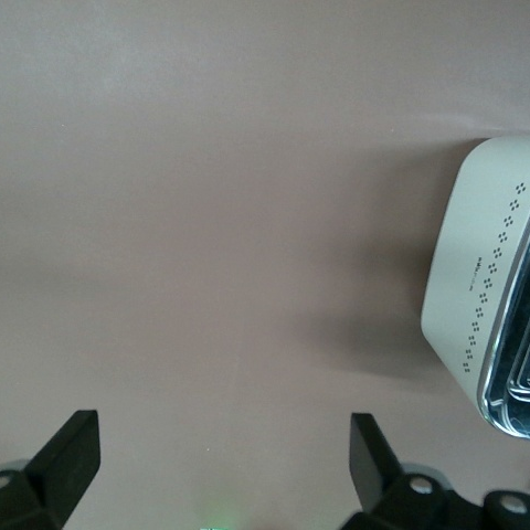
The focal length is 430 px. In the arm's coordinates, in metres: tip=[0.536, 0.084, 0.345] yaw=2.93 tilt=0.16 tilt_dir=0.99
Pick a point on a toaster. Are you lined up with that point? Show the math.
Toaster: at (485, 287)
Spot straight below the gripper: (261, 239)
Offset right in the picture: about 0.193 m
Offset up in the picture: about -0.014 m
Picture right, in the arm's axes = (cos(yaw), sin(yaw)) = (cos(2.93), sin(2.93)) = (-0.978, 0.210)
Picture up, in the arm's axes = (-sin(yaw), cos(yaw)) = (-0.210, -0.978)
Move = offset right * picture right + offset up * picture up = 0.193 * (-0.978, 0.210) + (-0.014) * (-0.210, -0.978) = (-0.186, 0.054) m
Goal = tip + move = (0.536, 0.084) + (-0.186, 0.054) = (0.350, 0.138) m
Distance to move = sqrt((-0.186)^2 + 0.054^2) = 0.194 m
Lined up (within 0.02 m)? 0.194 >= 0.02, so no
